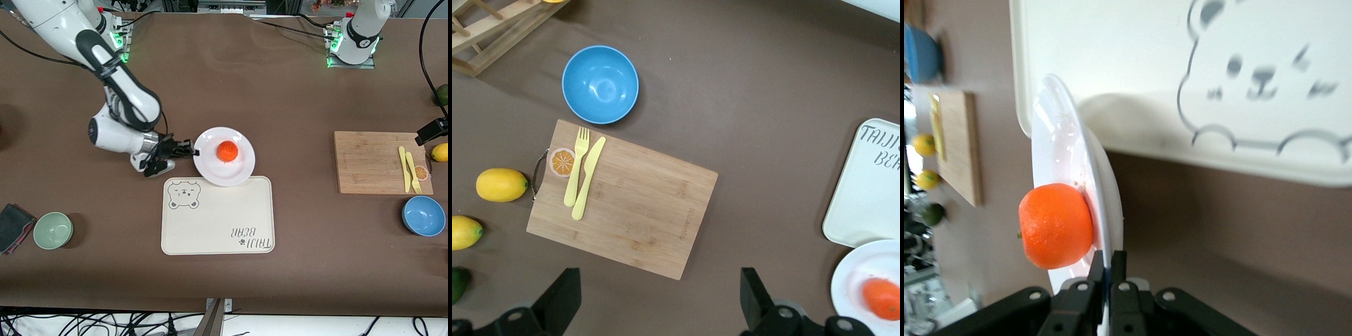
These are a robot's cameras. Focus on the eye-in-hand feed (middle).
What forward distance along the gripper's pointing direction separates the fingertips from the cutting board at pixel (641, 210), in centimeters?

approx. 37.8 cm

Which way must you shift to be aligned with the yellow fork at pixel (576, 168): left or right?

left

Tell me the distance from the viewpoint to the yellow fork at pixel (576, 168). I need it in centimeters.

approx. 52.7 cm

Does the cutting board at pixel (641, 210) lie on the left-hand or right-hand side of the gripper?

left

